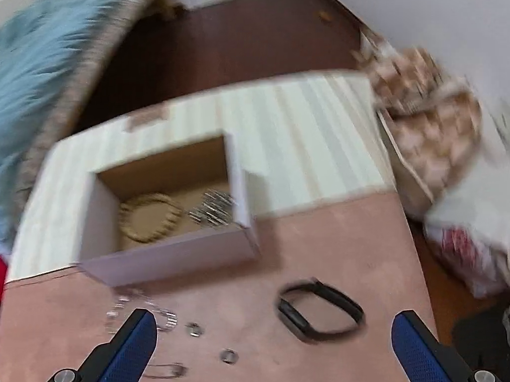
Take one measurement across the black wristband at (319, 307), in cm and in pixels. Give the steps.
Real size ≈ 5.8 cm
Opposite edges: (314, 279), (325, 341)
Size in pixels = √((325 - 314)² + (341 - 279)²) = 63 px
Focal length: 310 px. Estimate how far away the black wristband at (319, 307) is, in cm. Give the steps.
Depth = focal length × real size / size in pixels = 310 × 5.8 / 63 = 28.5 cm
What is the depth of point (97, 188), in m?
0.32
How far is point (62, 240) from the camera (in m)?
0.36
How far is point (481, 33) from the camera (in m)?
0.53
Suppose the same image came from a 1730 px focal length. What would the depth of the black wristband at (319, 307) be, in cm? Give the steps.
Depth = focal length × real size / size in pixels = 1730 × 5.8 / 63 = 159.3 cm
